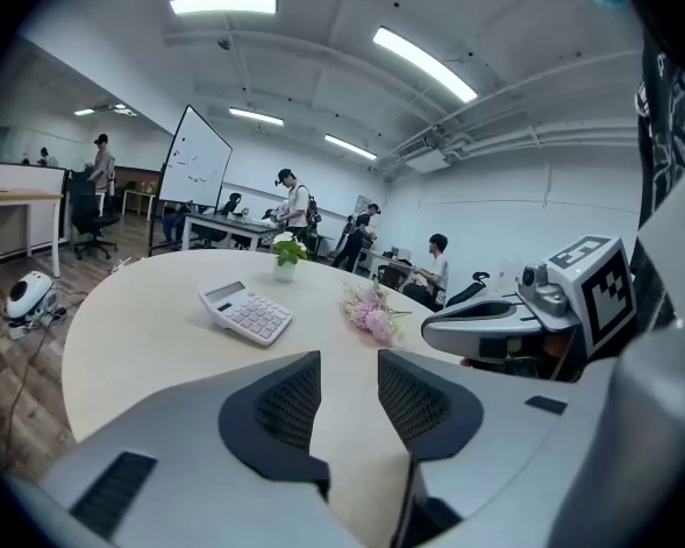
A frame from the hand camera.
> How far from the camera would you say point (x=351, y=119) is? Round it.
3.3 meters from the camera.
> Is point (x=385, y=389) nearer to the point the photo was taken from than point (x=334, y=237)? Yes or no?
yes
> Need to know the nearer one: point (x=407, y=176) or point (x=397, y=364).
Point (x=397, y=364) is closest.
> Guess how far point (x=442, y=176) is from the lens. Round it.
3.3 meters.
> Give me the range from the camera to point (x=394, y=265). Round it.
Point (x=394, y=265) sits about 3.3 meters away.
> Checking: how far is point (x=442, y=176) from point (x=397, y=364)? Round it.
~4.6 meters
